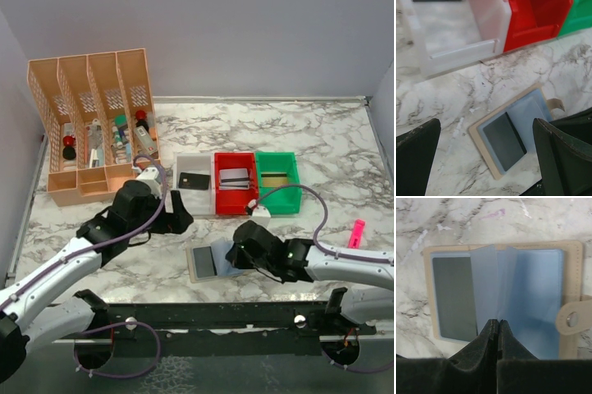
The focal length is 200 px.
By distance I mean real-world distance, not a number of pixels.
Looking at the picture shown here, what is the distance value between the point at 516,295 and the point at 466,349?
3.57 inches

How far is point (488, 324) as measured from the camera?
0.130m

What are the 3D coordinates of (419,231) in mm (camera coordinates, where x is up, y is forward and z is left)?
(70, 219, 80)

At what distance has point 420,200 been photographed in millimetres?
210

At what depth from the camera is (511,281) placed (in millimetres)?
169

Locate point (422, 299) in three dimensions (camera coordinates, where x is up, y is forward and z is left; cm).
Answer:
(-0.5, 23.9, 8.3)

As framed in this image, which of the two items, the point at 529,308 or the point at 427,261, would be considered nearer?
the point at 529,308

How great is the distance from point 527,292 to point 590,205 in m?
0.079

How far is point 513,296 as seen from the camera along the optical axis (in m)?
0.172

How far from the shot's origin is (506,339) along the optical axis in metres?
0.100

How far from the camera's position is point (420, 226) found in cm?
21.7

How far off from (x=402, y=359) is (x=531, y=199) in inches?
6.18

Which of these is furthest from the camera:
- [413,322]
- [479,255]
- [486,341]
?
[413,322]

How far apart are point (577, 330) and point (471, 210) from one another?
0.140m

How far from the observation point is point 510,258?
0.541ft

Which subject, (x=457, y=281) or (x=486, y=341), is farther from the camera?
(x=457, y=281)

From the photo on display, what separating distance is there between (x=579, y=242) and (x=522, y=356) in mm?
108

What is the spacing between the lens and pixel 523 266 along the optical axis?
6.46 inches

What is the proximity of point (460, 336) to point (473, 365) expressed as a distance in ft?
0.473

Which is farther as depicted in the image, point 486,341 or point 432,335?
point 432,335

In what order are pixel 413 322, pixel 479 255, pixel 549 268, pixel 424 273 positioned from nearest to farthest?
pixel 549 268
pixel 479 255
pixel 424 273
pixel 413 322

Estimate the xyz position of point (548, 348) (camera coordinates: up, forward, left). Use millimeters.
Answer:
(-45, 168, -47)

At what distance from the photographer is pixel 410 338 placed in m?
0.266
